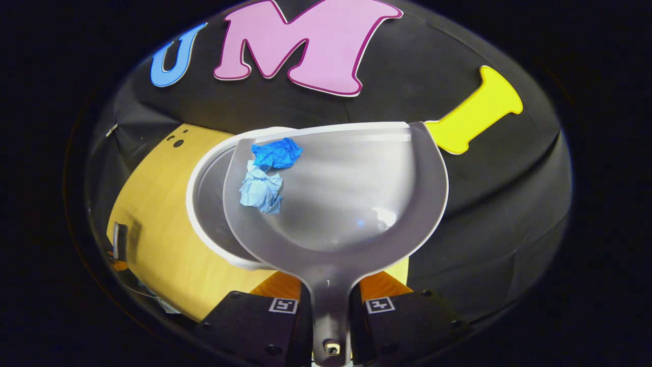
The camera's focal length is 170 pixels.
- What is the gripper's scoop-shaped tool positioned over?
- A round white-rimmed container
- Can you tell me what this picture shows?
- A gripper holds a grey dustpan with two crumpled blue wads over a white-rimmed container, with big colourful letters on a black cloth behind it.
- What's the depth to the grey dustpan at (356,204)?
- 0.151 m
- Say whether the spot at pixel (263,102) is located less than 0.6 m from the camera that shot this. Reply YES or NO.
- YES
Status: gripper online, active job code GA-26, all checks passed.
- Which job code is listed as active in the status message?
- The active job code is GA-26.
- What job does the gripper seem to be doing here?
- It seems to be emptying crumpled blue scraps from a dustpan into a container.
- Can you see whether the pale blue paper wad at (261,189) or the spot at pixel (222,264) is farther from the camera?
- the spot at pixel (222,264)
